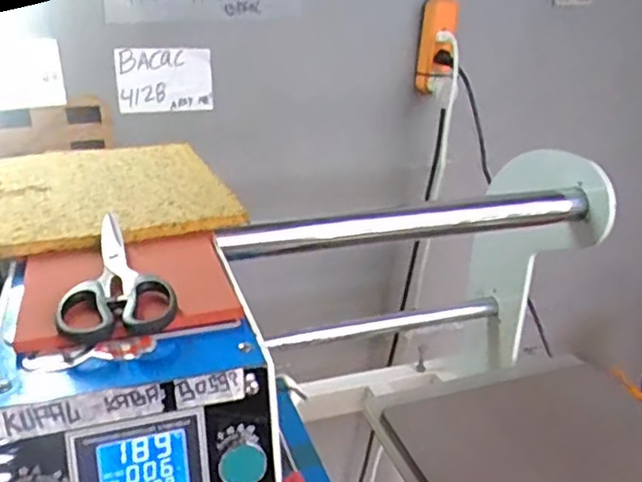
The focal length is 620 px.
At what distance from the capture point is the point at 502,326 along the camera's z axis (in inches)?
44.82

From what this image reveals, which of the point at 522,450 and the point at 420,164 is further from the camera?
the point at 420,164

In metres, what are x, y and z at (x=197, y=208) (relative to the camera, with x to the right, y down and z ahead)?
(-0.109, -0.029, 0.545)

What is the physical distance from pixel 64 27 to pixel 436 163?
0.682 meters

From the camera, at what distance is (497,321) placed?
114.3 cm

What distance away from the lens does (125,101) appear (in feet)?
3.364

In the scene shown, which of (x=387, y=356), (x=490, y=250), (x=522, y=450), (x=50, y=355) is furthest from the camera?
(x=387, y=356)

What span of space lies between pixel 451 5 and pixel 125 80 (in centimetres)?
58.6

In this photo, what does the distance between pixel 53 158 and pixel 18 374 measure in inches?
15.27

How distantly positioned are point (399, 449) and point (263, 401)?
0.567m

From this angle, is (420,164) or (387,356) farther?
(387,356)

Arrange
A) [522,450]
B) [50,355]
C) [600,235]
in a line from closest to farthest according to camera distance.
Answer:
[50,355] < [600,235] < [522,450]

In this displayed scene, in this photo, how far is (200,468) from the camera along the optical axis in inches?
13.72

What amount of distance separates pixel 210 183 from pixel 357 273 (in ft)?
2.664

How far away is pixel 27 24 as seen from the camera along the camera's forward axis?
3.090ft

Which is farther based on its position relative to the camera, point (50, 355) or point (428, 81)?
point (428, 81)

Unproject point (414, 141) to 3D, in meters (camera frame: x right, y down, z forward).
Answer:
(0.182, -0.195, 1.195)

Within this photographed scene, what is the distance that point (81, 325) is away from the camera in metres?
0.362

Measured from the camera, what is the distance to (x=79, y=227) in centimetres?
49.2

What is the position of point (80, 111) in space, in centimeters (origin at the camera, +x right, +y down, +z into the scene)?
(-39.3, -21.2, 101.2)

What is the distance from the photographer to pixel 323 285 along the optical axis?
4.623ft

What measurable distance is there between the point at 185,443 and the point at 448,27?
972mm

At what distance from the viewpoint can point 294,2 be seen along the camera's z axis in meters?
1.041
